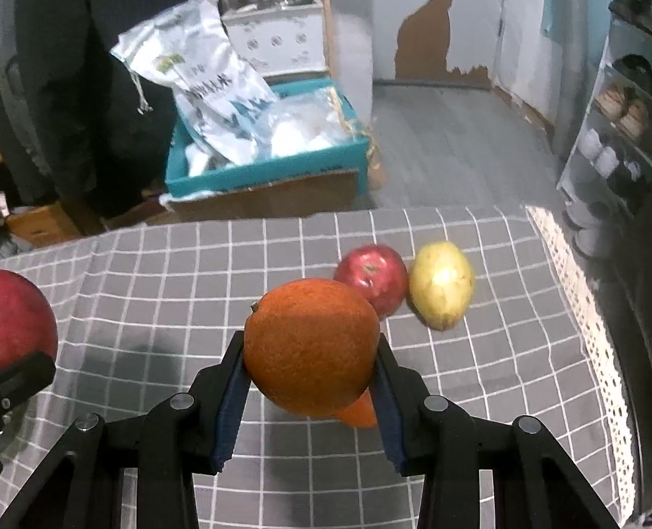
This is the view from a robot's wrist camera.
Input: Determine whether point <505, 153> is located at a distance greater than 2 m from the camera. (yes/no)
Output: No.
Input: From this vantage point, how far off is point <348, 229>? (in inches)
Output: 14.0 in.
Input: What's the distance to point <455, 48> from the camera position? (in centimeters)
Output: 129.3 cm.
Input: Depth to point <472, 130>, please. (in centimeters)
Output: 118.0 cm.
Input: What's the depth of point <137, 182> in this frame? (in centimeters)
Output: 78.8 cm.
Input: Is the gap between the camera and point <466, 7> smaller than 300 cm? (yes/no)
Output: Yes.
